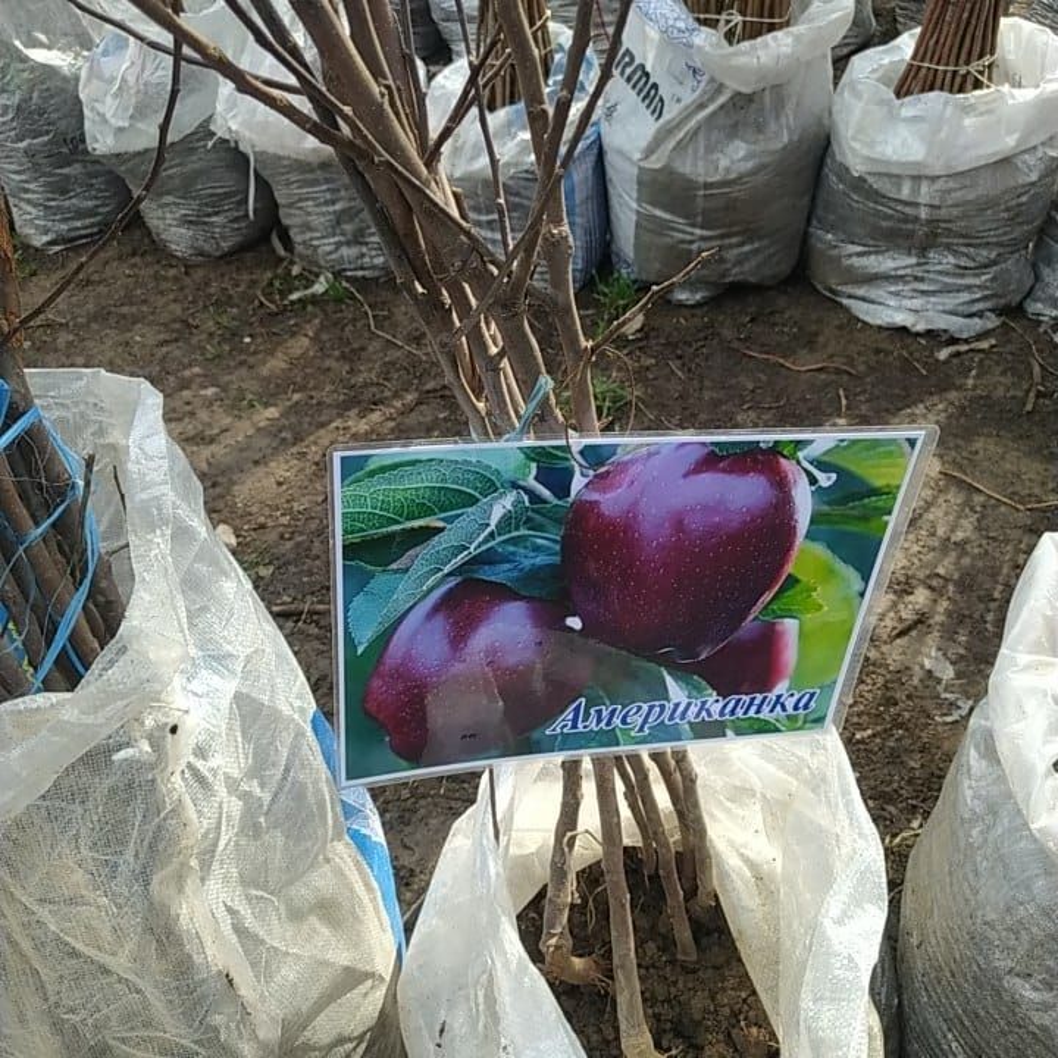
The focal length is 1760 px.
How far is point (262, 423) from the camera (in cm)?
212.7
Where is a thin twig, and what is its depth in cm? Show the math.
Pixel: (131, 203)
Edge pixels: (16, 329), (181, 44)
Size in the image = √((181 − 16)² + (329 − 44)²) = 329 px
Actual size ≈ 17.2 cm
Distance = focal length × actual size / size in the image = 1760 × 17.2 / 329 = 92.0 cm
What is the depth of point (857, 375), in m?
2.090
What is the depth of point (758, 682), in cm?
99.7
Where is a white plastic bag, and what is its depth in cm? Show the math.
Pixel: (523, 160)
Edge pixels: (453, 63), (600, 260)
Size in the image = √((600 − 453)² + (260 − 63)²) = 246 px
Actual size ≈ 29.8 cm
Distance = focal length × actual size / size in the image = 1760 × 29.8 / 246 = 213.2 cm
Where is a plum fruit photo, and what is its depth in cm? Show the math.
Pixel: (604, 591)
Edge pixels: (340, 635), (895, 542)
Size in the image = √((895 − 340)² + (635 − 542)²) = 563 px
Actual size ≈ 30.0 cm
Distance = focal length × actual size / size in the image = 1760 × 30.0 / 563 = 93.8 cm
